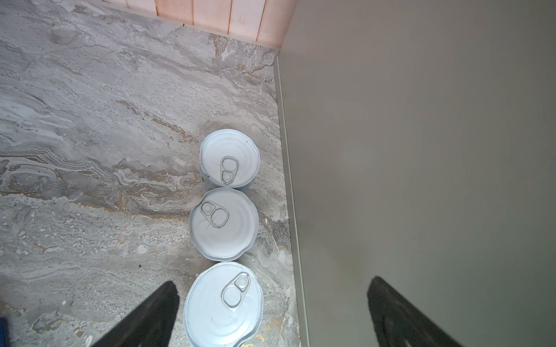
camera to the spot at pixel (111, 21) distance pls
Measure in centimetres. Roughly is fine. 33 cm
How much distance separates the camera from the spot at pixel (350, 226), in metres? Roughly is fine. 0.18 m
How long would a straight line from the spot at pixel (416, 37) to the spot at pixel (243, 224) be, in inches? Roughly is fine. 8 in
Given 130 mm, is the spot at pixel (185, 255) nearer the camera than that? No
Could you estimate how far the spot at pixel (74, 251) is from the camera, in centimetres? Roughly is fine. 21 cm
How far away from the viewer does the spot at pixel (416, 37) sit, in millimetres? 127 mm
